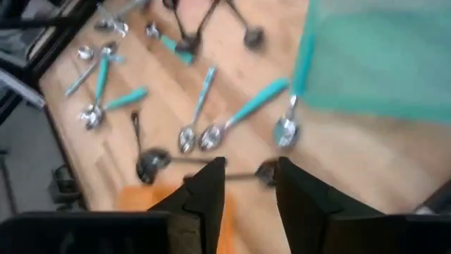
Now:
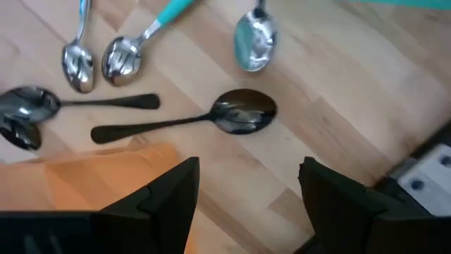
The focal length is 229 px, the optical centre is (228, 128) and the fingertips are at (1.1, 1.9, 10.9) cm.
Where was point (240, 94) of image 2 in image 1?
[275, 161]
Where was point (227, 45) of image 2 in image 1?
[271, 134]
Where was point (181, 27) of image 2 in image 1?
[247, 122]
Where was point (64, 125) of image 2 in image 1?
[170, 171]
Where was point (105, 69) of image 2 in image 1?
[200, 142]
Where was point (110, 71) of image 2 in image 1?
[202, 143]
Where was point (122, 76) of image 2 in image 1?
[208, 146]
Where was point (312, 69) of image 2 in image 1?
[324, 151]
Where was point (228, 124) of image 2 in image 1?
[266, 179]
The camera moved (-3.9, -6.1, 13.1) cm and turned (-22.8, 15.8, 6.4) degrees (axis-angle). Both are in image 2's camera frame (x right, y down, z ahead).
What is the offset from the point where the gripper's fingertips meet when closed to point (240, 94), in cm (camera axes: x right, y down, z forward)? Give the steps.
Same point in image 1: (275, 161)
Lens distortion: small
Corrected for the turn = (275, 161) rotated by (22.8, -15.8, -6.4) degrees = (209, 66)
Disparity in x = 209 - 240 = -31 px
Pixels from centre = 209 - 228 = -19 px
Depth = (focal length × move right - pixels from centre × move ahead) / disparity = (229 × (-3.9) - (-19) × 13.1) / (-31) = (-893.1 - (-248.9)) / (-31) = -644.2 / (-31) = 20.8 cm
Right of the camera = (x - centre x) × depth / focal length = (240 - 228) × 20.8 / 229 = 1.1 cm
Down from the camera = (y - centre y) × depth / focal length = (94 - 128) × 20.8 / 229 = -3.1 cm
Offset = (right, down, depth) - fingertips = (1.1, -3.1, 20.8) - (1.1, 1.9, 10.9) = (0.0, -5.0, 9.9) cm
Between the fingers? no
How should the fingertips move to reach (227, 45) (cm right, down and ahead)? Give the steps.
Same point in image 1: (271, 134)
Lens distortion: small
Corrected for the turn = (271, 134) rotated by (22.8, -15.8, -6.4) degrees = (202, 37)
Disparity in x = 202 - 227 = -25 px
Pixels from centre = 202 - 228 = -26 px
Depth = (focal length × move right - pixels from centre × move ahead) / disparity = (229 × (-3.9) - (-26) × 13.1) / (-25) = (-893.1 - (-340.6)) / (-25) = -552.5 / (-25) = 22.1 cm
Right of the camera = (x - centre x) × depth / focal length = (227 - 228) × 22.1 / 229 = -0.1 cm
Down from the camera = (y - centre y) × depth / focal length = (45 - 128) × 22.1 / 229 = -8.0 cm
Offset = (right, down, depth) - fingertips = (-0.1, -8.0, 22.1) - (1.1, 1.9, 10.9) = (-1.2, -9.9, 11.2) cm
Between the fingers? no
